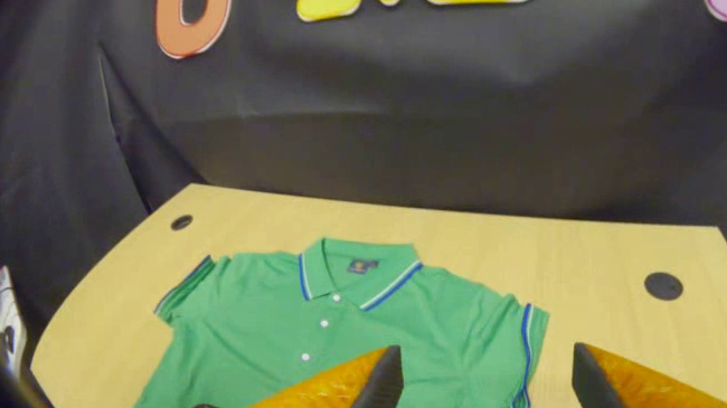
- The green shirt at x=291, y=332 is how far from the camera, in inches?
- I'd estimate 15.9in.
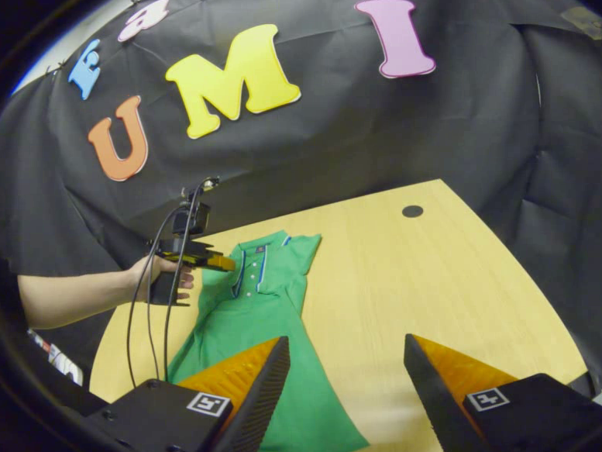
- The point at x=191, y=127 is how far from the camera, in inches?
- I'd estimate 24.3in.
